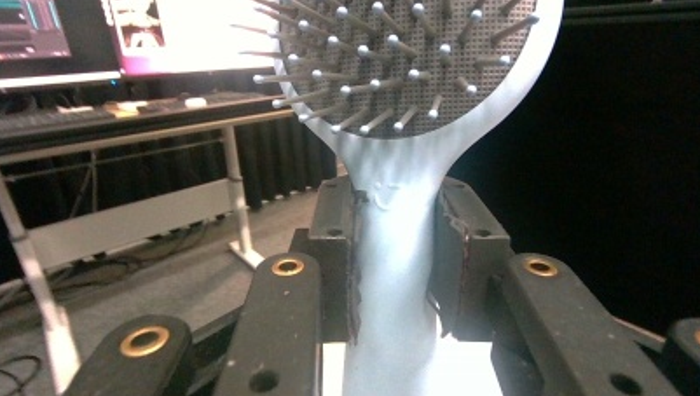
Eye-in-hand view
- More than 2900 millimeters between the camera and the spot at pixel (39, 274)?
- no
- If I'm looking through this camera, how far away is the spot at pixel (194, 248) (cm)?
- About 195.9 centimeters from the camera.
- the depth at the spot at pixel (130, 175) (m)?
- Close to 1.592 meters.
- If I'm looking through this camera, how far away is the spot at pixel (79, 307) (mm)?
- Close to 1548 millimeters.
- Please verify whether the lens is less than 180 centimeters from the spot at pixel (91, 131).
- yes
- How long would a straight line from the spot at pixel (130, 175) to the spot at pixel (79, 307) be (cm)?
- The distance is about 57.2 centimeters.
